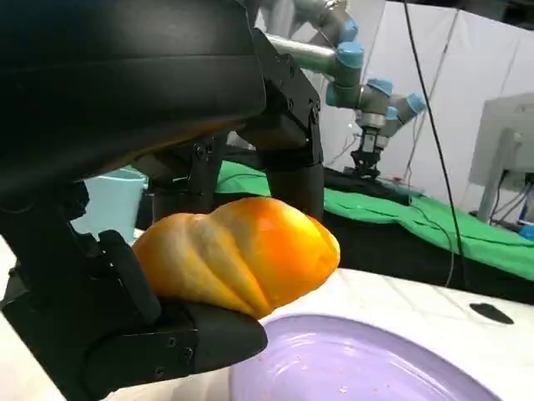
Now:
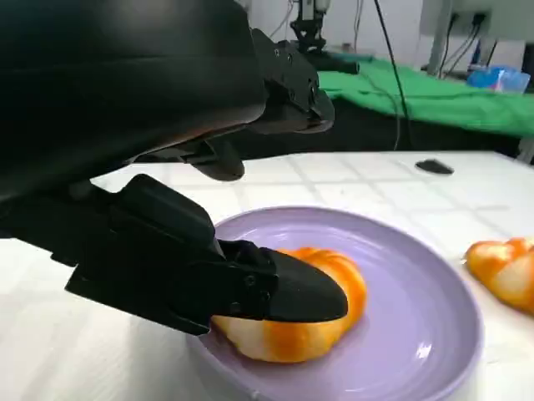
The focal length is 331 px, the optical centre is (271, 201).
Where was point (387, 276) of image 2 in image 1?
out of view
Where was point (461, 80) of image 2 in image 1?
[513, 232]
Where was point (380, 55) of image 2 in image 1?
[430, 194]
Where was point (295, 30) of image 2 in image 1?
[354, 159]
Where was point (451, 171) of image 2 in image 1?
[510, 321]
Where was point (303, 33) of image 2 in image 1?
[361, 162]
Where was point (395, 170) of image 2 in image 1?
[448, 306]
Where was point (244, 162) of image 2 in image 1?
hidden
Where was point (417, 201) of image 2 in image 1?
[476, 345]
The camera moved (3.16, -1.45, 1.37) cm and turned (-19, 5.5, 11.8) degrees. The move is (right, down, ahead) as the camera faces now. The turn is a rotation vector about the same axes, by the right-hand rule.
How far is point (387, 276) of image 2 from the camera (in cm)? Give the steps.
In image 1: out of view, so can't triangulate
Estimated depth ≈ 26.5 cm
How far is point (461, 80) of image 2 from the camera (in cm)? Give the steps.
In image 1: (513, 232)
Lens distortion: small
Without the rotation = (513, 232) rotated by (19, -5.5, -11.8) degrees = (467, 76)
Shift in x = 467 - 461 = 6 px, too small to triangulate
Estimated depth ≈ 110.2 cm
